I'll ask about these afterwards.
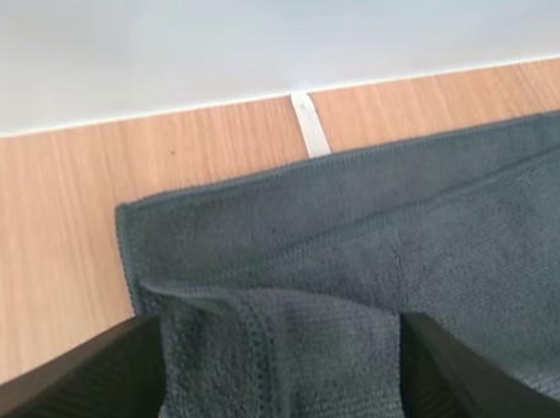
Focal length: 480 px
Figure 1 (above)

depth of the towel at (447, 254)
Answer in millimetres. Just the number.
205
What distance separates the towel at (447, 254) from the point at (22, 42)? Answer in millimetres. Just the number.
175
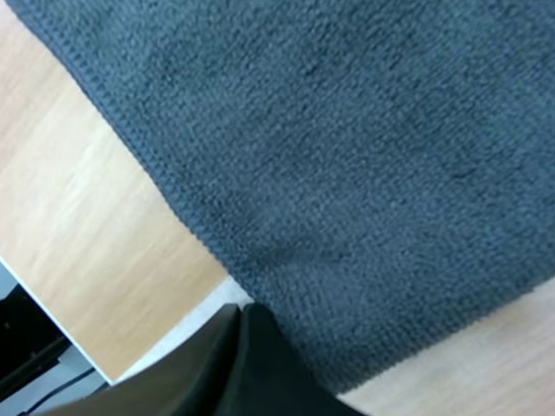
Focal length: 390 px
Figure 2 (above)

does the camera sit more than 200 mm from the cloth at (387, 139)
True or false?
False
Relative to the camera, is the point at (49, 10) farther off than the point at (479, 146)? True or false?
True
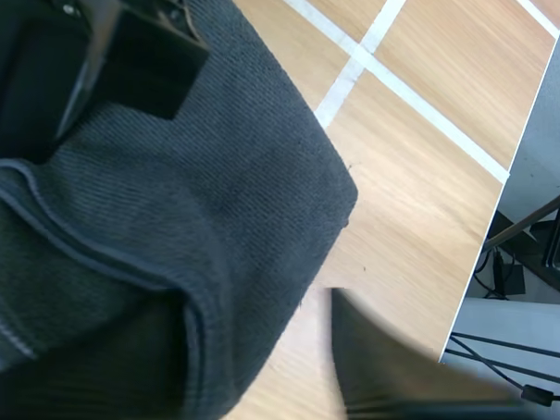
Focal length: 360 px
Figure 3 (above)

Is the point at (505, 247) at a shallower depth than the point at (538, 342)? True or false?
False
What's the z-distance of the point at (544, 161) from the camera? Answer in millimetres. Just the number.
827
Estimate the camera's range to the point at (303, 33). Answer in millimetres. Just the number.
228
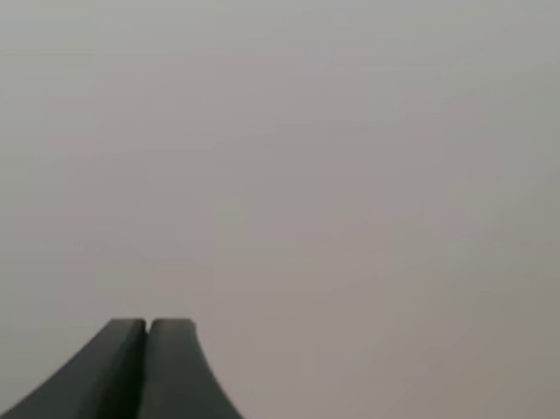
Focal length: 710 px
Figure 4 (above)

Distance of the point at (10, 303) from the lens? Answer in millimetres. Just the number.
479
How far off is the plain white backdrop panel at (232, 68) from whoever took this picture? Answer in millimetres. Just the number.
439
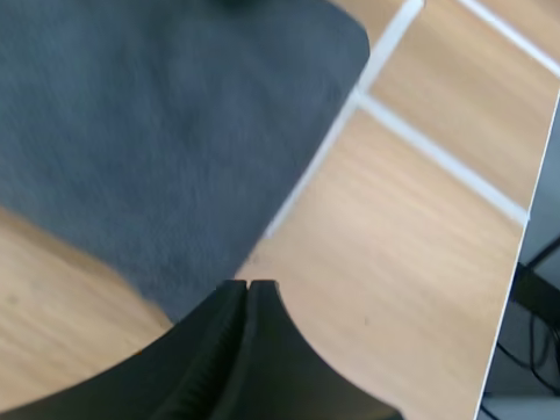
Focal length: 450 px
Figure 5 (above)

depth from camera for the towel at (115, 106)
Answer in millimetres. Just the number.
209
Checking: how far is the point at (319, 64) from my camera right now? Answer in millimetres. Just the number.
275
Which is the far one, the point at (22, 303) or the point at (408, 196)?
point at (408, 196)
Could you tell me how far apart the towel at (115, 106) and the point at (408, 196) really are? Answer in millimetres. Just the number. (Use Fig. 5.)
170
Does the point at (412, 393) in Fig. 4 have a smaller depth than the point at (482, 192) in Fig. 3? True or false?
False
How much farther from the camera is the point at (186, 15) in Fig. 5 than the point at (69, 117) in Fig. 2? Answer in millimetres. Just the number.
116
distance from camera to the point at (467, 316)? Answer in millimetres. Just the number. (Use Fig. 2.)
95
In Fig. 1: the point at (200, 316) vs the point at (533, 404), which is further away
point at (200, 316)
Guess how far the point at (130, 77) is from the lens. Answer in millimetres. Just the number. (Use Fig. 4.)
442
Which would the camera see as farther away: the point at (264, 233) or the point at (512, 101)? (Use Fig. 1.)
point at (512, 101)
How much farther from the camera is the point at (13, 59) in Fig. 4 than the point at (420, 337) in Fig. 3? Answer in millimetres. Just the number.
222
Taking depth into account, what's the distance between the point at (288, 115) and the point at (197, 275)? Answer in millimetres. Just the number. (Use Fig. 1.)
83
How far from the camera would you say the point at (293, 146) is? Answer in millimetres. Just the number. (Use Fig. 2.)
103
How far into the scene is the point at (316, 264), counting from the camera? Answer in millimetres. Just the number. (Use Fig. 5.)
235
